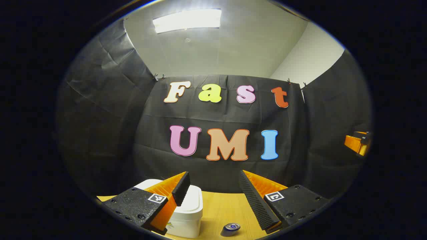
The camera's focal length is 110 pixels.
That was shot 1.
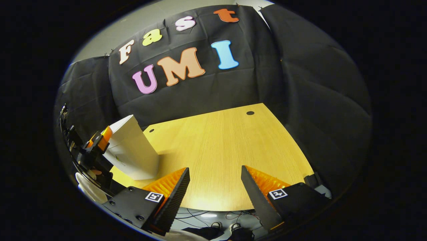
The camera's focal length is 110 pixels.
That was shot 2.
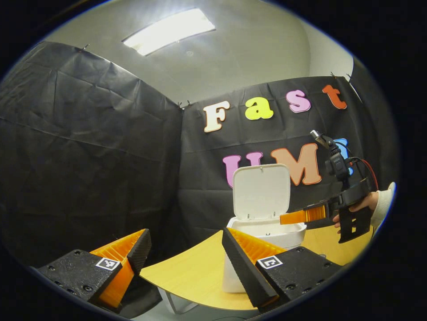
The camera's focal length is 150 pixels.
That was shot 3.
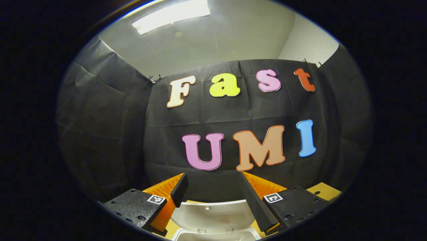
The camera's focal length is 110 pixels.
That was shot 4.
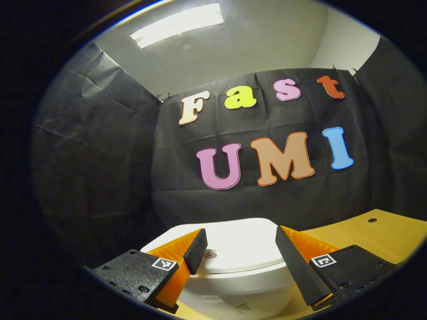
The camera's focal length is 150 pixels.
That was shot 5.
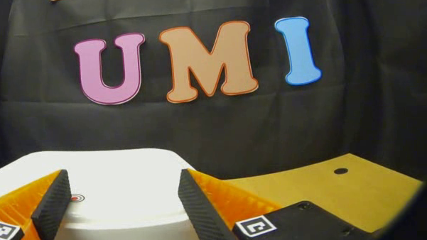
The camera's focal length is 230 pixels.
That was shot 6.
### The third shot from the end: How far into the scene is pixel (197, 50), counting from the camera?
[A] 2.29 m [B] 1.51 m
B

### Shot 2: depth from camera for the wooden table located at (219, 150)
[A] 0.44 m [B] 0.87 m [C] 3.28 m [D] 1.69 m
A

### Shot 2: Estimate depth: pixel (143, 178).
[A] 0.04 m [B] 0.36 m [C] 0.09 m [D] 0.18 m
B

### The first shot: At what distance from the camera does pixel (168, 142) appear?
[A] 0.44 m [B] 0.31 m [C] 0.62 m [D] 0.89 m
D

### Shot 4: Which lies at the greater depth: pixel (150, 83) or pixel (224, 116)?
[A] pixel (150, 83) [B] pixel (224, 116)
A

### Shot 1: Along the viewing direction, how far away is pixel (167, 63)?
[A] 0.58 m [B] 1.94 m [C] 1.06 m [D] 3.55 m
B

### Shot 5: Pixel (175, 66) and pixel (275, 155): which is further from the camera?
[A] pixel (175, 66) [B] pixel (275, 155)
A

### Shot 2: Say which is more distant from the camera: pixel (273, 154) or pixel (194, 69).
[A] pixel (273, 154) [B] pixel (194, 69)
B

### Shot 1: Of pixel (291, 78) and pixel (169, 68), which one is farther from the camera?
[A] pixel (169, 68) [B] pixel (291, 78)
A

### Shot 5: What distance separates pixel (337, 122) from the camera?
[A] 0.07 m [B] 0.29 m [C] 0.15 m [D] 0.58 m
D

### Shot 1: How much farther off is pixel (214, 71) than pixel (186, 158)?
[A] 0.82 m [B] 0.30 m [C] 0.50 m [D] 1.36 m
D

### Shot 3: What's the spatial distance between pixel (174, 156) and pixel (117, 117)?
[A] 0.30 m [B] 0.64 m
B

